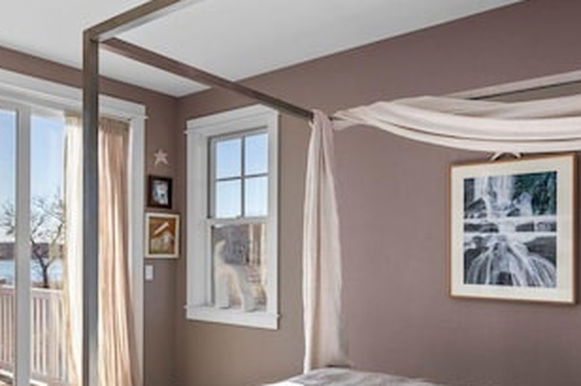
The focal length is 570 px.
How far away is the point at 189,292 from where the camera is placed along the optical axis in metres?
4.45

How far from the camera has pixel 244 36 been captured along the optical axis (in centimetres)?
350

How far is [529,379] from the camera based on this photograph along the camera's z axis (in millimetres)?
3011

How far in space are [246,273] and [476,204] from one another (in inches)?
68.3

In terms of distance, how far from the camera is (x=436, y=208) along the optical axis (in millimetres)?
3356

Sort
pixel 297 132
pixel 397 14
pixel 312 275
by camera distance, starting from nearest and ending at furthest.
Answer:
pixel 312 275 → pixel 397 14 → pixel 297 132

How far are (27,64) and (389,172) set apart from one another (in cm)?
239

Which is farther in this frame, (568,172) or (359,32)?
(359,32)

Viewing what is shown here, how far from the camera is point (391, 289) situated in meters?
3.45

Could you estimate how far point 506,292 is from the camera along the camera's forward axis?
10.1 feet

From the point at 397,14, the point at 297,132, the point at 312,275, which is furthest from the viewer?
the point at 297,132

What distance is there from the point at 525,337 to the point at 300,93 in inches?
80.2

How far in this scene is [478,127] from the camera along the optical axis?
2393mm

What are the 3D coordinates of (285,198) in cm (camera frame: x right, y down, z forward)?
(-5, 5, 399)

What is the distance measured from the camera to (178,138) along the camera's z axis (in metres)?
4.63

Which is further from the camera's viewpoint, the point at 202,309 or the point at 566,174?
the point at 202,309

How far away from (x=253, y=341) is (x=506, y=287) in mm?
1755

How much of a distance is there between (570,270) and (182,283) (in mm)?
2714

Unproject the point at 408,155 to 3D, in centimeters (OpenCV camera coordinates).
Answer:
(65, -20, 347)

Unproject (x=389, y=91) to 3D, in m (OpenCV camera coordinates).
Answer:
(0.56, -0.59, 3.62)

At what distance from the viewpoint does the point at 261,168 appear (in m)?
4.22

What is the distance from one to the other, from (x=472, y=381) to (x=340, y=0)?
6.92 feet
